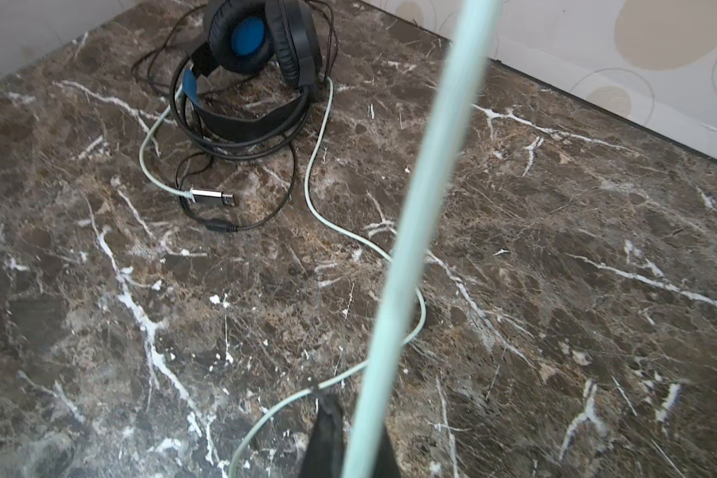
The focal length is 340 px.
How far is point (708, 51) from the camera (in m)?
0.385
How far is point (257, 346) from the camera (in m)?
0.312
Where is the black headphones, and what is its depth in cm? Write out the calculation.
Pixel: (251, 35)
Edge pixels: (190, 41), (318, 91)
Apparent size = √((318 - 190)² + (91 - 41)²) = 137 px
Actual size ≈ 18.4 cm
Distance = focal length × actual size / apparent size = 340 × 18.4 / 137 = 45.7 cm
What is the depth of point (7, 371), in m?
0.304
